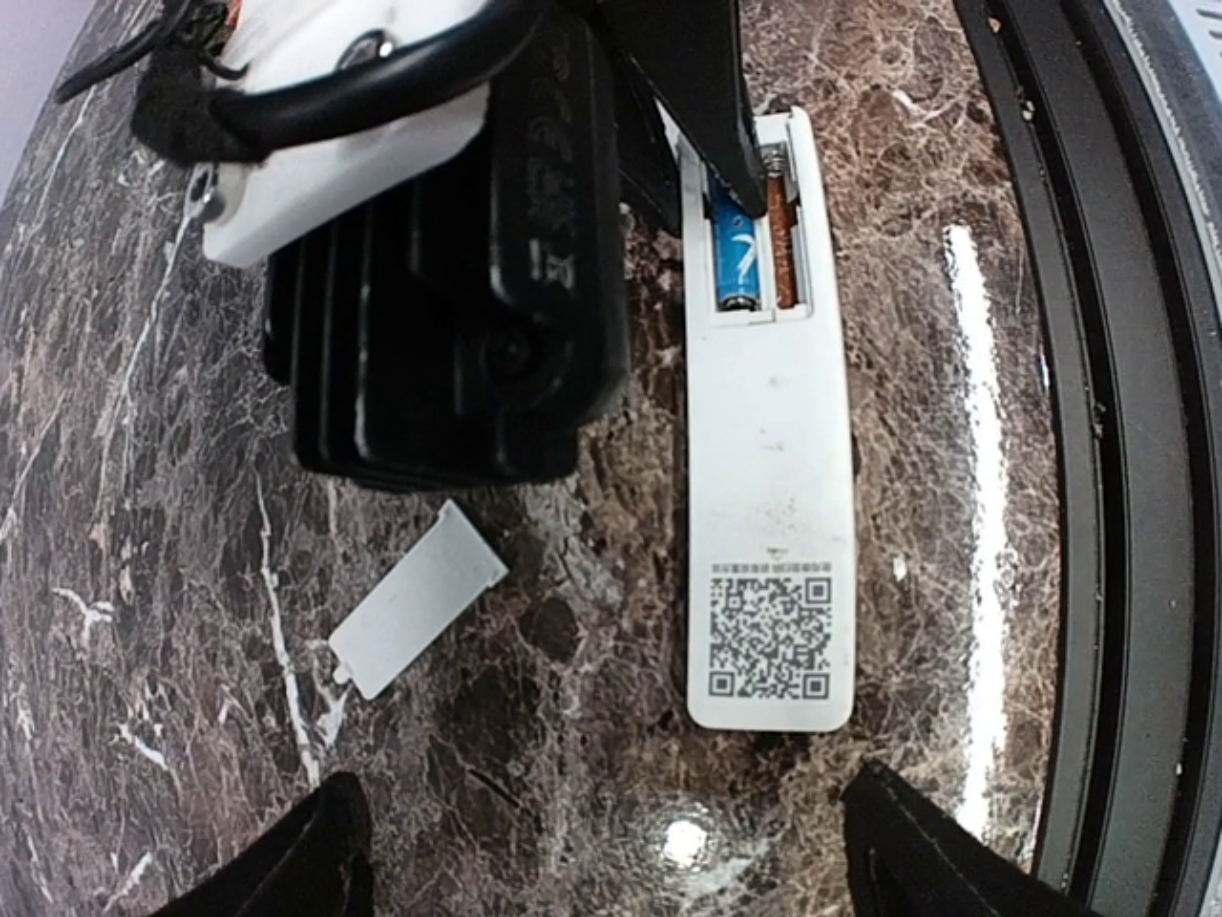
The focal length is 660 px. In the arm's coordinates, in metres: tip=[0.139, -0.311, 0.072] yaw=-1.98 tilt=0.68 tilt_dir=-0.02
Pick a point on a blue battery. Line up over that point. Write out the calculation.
Blue battery: at (736, 247)
Where the gripper would land: (685, 728)
Offset right in the image ~ 0.021 m
Offset up in the image ~ 0.113 m
Image right, in the arm's axes = (cos(yaw), sin(yaw)) = (cos(-1.98), sin(-1.98)) = (-0.398, -0.917)
Image up, in the arm's axes = (-sin(yaw), cos(yaw)) = (0.917, -0.398)
Move = offset right * image right + offset up * image up = 0.021 * (-0.398, -0.917) + 0.113 * (0.917, -0.398) = (0.095, -0.064) m
Target = tip + move = (0.139, -0.311) + (0.095, -0.064) = (0.234, -0.375) m
Distance to move = sqrt(0.095**2 + (-0.064)**2) = 0.115 m
Already lined up (within 0.02 m)? 0.115 >= 0.02, so no
